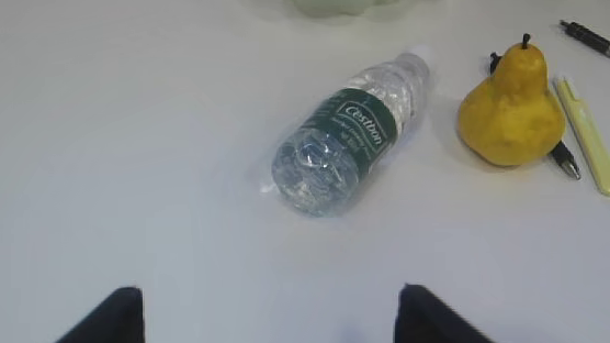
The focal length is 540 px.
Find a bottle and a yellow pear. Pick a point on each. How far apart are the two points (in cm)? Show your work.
Bottle: pixel (323, 162), depth ≈ 36.3 cm
Yellow pear: pixel (511, 118), depth ≈ 38.8 cm
Gap in the image plane ≈ 14.1 cm
Depth gap = 38.8 − 36.3 = 2.5 cm
Total distance = √(gap in the image plane² + depth gap²) = √(14.1² + 2.5²) = 14.3 cm
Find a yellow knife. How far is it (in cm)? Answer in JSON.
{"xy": [577, 109], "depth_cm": 45.4}
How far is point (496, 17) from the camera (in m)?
0.545
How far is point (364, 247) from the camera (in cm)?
38.2
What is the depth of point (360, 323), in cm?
34.8
